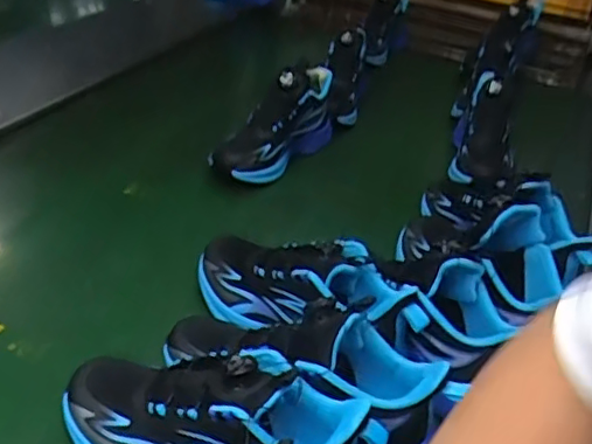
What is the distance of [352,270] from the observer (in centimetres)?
61.8

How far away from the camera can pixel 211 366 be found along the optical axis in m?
0.513

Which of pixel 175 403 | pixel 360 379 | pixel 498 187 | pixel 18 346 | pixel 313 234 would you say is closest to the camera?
pixel 175 403

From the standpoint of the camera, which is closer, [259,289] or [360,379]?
[360,379]

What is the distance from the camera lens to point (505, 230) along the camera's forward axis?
697 mm

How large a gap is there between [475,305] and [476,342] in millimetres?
69

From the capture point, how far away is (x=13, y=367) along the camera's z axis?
23.62 inches

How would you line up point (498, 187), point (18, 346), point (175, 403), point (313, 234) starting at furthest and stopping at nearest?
point (313, 234), point (498, 187), point (18, 346), point (175, 403)

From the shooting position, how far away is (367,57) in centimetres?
161.6

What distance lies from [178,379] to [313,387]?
0.339 feet

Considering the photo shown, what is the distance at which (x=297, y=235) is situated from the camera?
42.34 inches

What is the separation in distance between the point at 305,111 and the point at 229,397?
0.632 meters

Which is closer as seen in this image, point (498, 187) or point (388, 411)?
point (388, 411)

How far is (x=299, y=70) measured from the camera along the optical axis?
3.289ft

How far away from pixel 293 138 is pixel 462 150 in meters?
0.273

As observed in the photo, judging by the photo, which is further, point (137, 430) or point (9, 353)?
point (9, 353)

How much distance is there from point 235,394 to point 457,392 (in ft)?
0.546

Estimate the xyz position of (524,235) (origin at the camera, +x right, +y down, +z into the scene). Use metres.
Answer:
(0.235, 0.014, 0.697)

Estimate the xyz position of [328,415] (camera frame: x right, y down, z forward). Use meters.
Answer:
(0.024, 0.145, 0.501)

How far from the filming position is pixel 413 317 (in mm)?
579

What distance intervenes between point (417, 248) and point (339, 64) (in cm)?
71.6

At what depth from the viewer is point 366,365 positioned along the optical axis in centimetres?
55.7

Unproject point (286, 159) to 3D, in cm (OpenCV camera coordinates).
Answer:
(-1.4, -9.4, 100.1)
